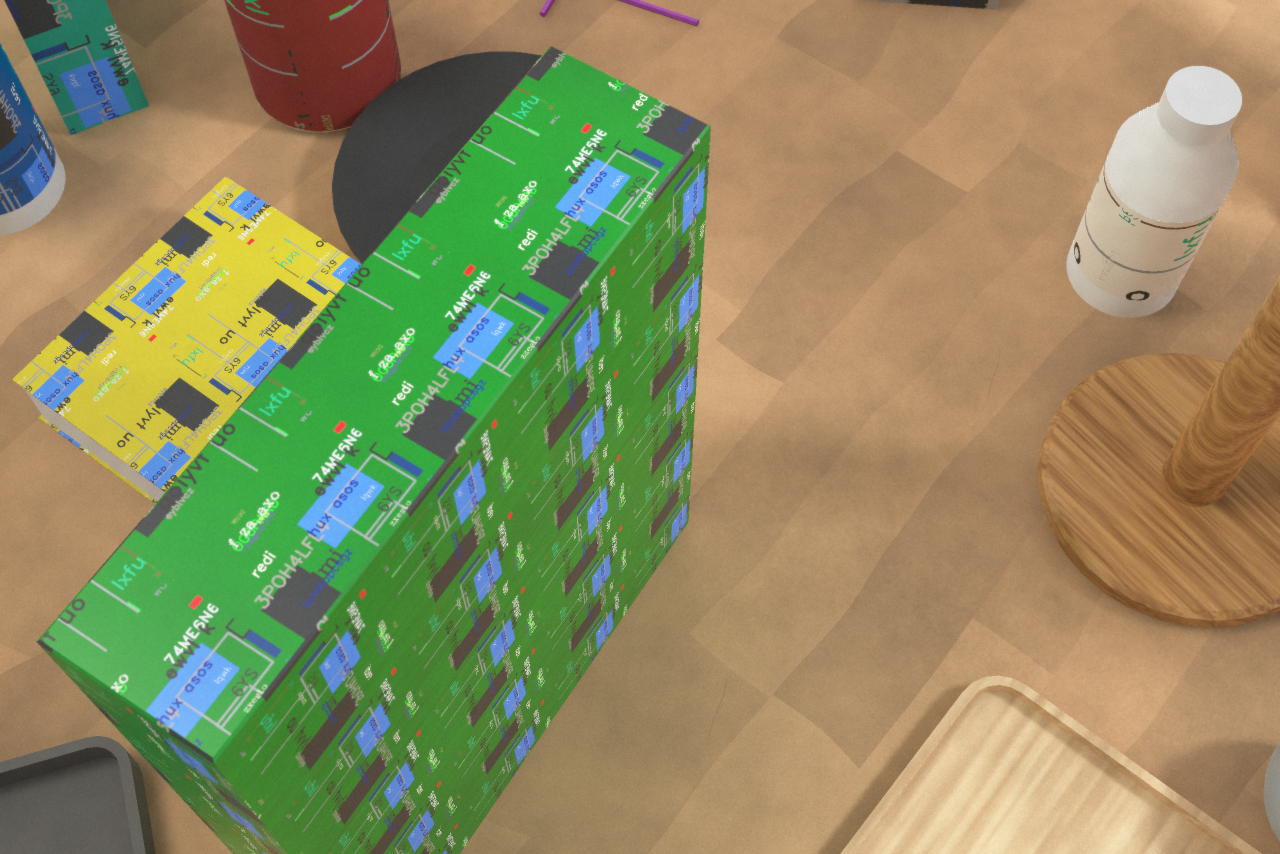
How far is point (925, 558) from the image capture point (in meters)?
0.69

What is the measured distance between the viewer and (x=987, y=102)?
2.657ft

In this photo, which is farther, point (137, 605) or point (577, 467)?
point (577, 467)

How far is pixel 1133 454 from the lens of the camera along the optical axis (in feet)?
2.30

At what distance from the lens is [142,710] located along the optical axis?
38.3cm

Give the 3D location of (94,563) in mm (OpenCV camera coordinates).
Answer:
(-232, 58, 694)

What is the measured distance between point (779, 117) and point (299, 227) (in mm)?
242

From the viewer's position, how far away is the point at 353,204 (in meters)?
0.76

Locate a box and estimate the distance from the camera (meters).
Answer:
(425, 495), 0.411 meters

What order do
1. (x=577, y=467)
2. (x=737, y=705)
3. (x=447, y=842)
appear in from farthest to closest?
1. (x=737, y=705)
2. (x=447, y=842)
3. (x=577, y=467)

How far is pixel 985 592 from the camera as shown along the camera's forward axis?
2.254ft

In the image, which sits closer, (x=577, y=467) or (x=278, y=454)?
(x=278, y=454)

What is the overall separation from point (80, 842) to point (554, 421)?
0.986 feet

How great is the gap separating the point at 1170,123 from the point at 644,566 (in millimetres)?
277

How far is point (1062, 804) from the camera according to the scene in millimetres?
642

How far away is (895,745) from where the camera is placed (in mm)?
656

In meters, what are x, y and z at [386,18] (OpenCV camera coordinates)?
(-0.120, -0.193, 0.771)

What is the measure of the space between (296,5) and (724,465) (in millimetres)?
276
